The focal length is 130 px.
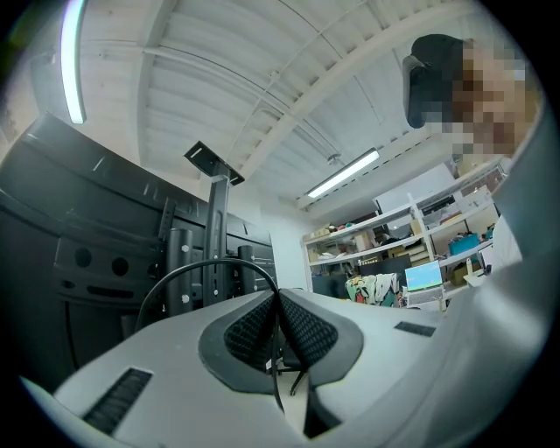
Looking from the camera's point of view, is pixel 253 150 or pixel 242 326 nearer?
pixel 242 326

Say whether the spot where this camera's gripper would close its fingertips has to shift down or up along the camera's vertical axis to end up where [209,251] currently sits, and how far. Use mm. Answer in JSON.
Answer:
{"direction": "down", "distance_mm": 30}

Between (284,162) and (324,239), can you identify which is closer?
(284,162)

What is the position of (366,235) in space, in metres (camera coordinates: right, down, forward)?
(1.612, 0.288, 2.169)

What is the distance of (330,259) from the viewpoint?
2358 mm

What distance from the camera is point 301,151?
6.052 ft

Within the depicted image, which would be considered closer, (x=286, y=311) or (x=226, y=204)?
(x=286, y=311)

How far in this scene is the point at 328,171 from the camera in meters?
2.33

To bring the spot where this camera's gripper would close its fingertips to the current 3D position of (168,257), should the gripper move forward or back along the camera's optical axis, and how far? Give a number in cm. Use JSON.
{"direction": "forward", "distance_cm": 9.5}

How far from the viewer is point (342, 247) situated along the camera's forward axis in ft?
9.13

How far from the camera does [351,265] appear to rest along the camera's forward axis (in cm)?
240.4

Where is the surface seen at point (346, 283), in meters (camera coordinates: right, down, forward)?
(0.434, 0.405, 0.738)

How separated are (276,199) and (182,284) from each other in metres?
2.71

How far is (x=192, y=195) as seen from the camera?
0.45 meters

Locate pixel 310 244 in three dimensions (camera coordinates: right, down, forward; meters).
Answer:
(0.700, 0.538, 2.849)

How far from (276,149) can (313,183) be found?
1.22 meters

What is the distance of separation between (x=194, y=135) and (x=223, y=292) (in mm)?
1826

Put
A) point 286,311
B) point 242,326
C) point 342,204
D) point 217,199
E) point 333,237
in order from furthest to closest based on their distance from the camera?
1. point 342,204
2. point 333,237
3. point 217,199
4. point 286,311
5. point 242,326

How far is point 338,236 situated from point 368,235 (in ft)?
1.93

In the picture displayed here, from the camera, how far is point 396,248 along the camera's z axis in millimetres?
1573

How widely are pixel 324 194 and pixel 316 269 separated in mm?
1870

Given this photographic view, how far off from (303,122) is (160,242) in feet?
5.84

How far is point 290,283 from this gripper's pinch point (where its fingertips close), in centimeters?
232.9

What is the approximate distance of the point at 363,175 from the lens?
8.741 ft

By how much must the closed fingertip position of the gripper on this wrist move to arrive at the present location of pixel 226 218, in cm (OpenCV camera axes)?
(-17.9, -6.0, 30.7)

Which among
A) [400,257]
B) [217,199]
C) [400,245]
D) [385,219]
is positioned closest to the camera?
[217,199]

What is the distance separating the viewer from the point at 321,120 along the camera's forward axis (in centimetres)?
139.4
